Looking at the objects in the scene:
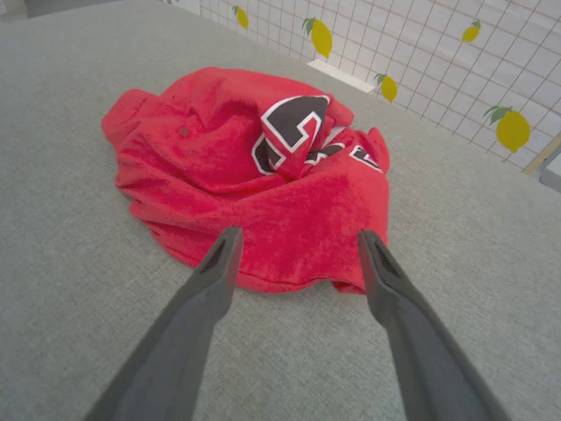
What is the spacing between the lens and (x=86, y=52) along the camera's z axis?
1.101 feet

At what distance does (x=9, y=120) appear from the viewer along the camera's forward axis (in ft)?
0.84

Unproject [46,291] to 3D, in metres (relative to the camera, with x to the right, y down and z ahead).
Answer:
(-0.140, 0.049, 0.173)

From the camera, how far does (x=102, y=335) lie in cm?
16.0

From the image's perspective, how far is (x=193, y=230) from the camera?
0.18 meters

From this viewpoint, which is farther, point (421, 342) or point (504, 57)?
point (504, 57)

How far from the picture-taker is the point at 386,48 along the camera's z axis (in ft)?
2.48

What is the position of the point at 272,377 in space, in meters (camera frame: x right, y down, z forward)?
(-0.004, 0.089, 0.153)

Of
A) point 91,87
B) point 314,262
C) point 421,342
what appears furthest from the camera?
point 91,87

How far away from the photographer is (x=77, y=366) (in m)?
0.15

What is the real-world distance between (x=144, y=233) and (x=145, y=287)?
0.04 m

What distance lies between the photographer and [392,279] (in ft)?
0.26

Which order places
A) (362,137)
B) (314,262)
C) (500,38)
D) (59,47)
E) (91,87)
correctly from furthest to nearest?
(500,38) → (59,47) → (91,87) → (362,137) → (314,262)

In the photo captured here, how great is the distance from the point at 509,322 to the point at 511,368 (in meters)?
0.03

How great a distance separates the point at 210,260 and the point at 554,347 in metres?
0.23

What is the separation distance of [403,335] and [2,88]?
407 millimetres

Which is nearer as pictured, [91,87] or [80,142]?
[80,142]

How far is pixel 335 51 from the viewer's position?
0.85 m

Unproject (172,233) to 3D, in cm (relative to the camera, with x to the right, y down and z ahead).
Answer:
(-6.9, 1.5, 18.8)

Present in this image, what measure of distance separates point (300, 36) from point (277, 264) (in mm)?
931

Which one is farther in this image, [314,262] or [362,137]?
[362,137]

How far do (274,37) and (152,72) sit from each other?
78.1 cm

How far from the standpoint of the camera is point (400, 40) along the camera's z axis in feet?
2.38
